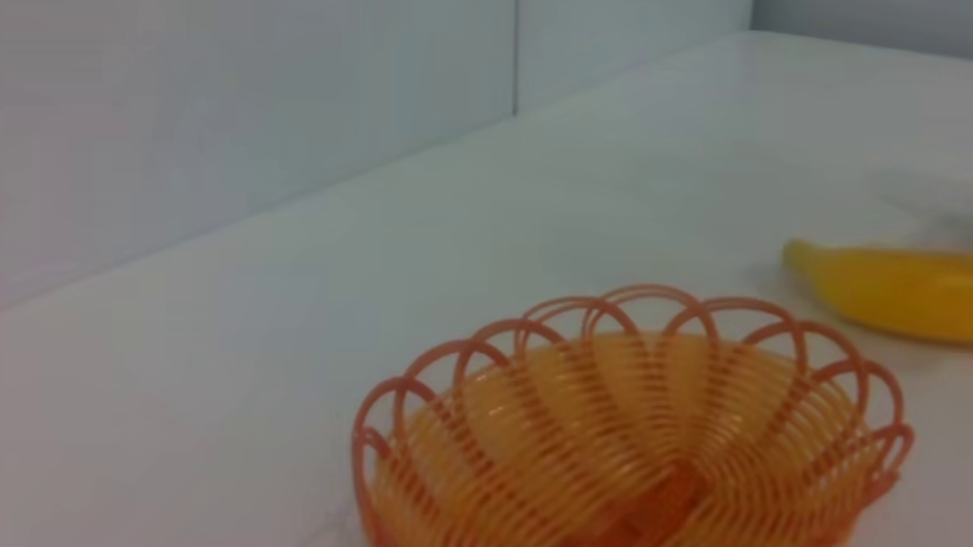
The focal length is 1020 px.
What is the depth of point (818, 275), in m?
0.455
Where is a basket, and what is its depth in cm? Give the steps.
Location: (611, 470)
Edge pixels: (354, 454), (906, 454)
Size in the image = 906 − 354 = 552 px
True size ≈ 18.7 cm
Distance = focal length × true size / size in the image = 1020 × 18.7 / 552 = 34.6 cm
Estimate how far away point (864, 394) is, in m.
0.364
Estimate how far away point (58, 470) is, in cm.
36.0
